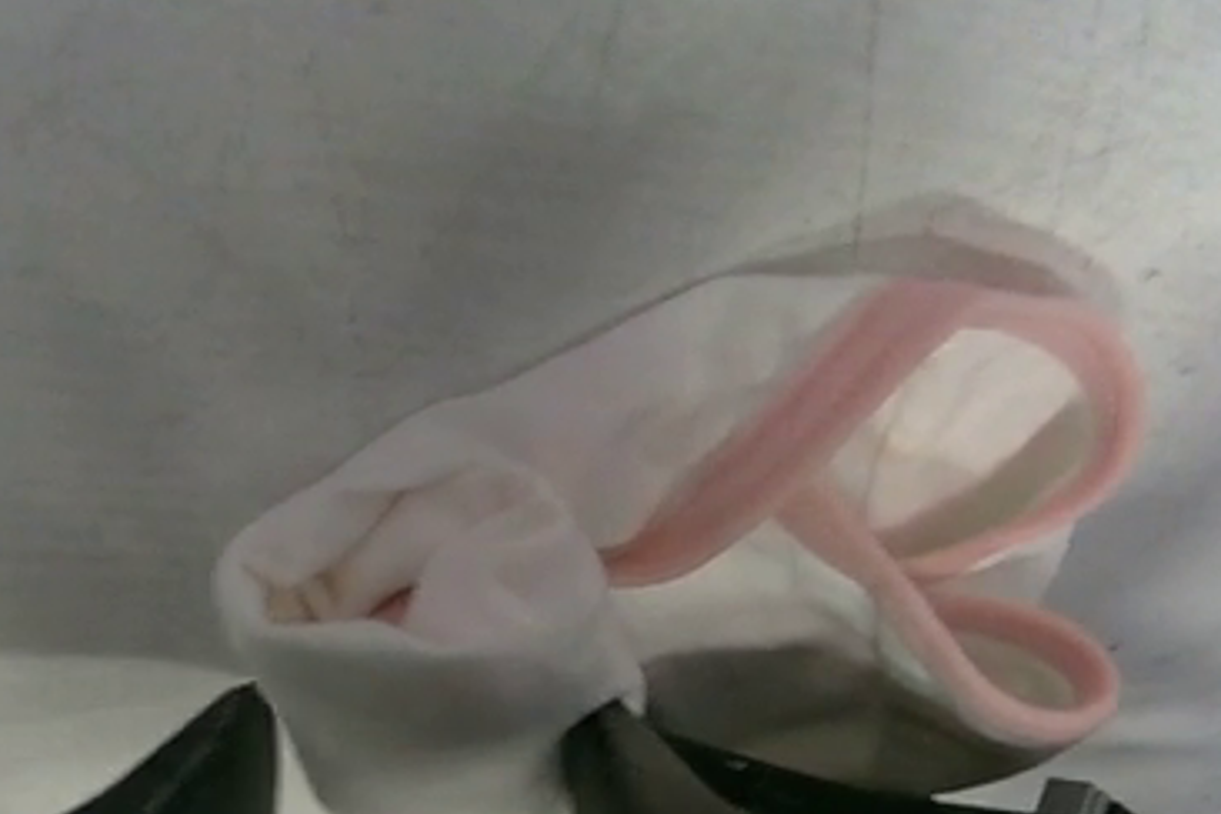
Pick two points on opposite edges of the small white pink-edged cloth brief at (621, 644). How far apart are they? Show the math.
True span ≈ 10.8 cm
Opposite edges: (325, 806), (1131, 368)
Span in pixels = √((1131 − 325)² + (806 − 368)²) = 917 px
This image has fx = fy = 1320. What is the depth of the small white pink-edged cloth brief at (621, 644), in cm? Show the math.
Distance = focal length × true span ÷ span in pixels = 1320 × 10.8 ÷ 917 = 15.5 cm
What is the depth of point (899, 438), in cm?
15.3
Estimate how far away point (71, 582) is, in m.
0.136
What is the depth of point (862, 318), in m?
0.136
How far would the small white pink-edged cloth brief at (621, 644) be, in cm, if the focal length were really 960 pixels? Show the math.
Distance = focal length × true span ÷ span in pixels = 960 × 10.8 ÷ 917 = 11.3 cm
